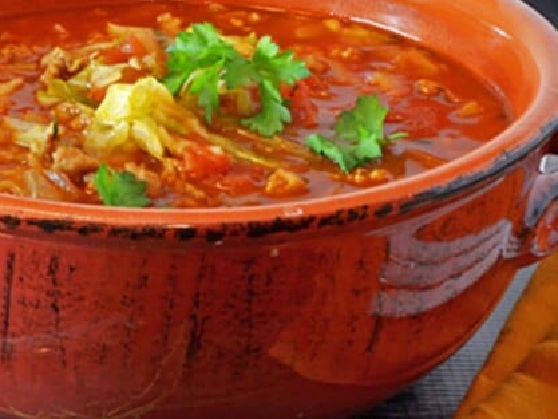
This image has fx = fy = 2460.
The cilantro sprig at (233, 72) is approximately 4.2 centimeters in width.
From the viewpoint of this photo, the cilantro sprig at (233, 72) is 85.8 centimeters away.
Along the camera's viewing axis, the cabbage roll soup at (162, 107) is 84.5 centimeters out.
